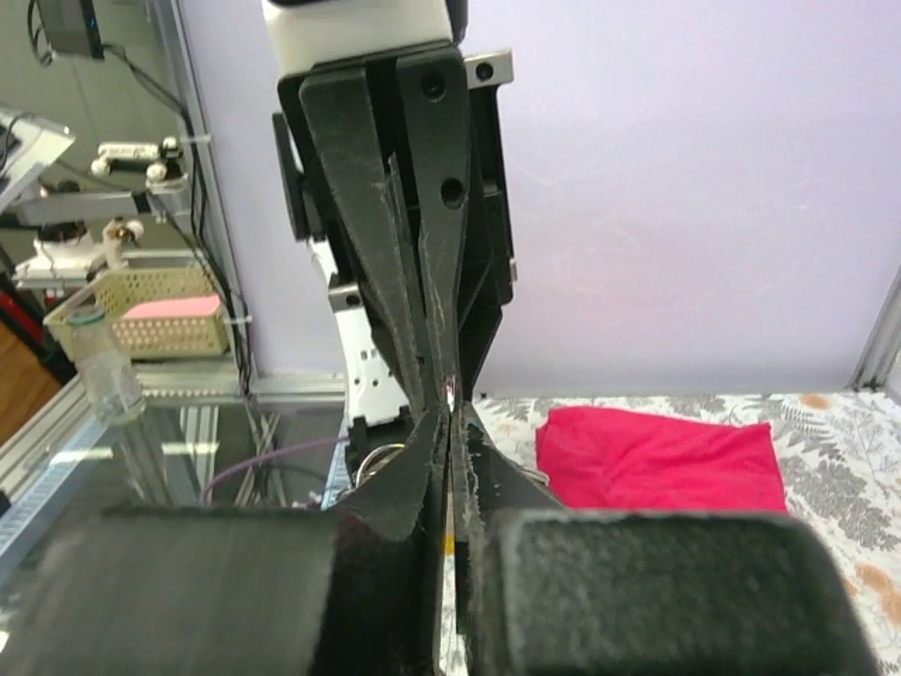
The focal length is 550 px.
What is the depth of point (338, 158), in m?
0.170
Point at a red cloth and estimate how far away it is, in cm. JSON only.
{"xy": [608, 458], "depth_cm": 68.9}
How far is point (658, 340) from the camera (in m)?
0.878
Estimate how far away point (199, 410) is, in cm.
82.5
